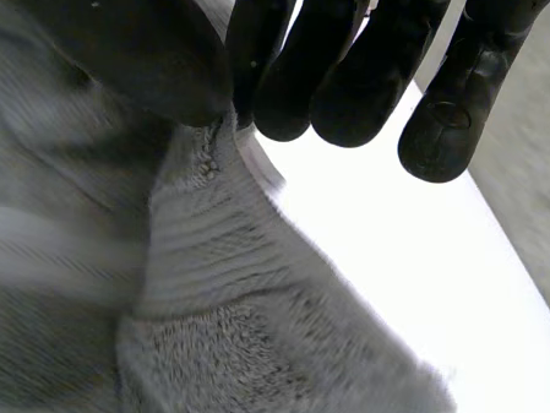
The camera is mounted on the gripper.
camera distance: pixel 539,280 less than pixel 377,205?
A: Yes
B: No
B
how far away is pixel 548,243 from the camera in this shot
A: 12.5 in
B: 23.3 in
B
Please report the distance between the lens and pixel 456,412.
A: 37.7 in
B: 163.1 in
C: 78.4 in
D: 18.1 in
D
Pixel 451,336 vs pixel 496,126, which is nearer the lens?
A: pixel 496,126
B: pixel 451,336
B
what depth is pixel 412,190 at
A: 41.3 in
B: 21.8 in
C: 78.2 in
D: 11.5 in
B
